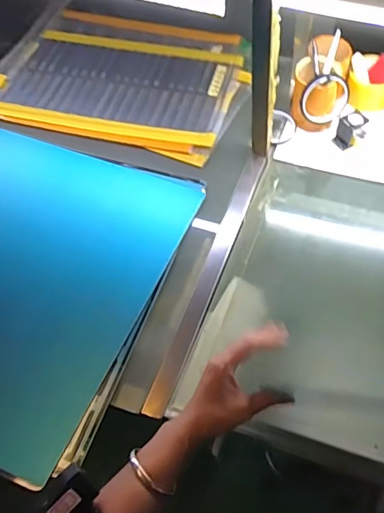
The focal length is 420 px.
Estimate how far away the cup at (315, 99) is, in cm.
77.9
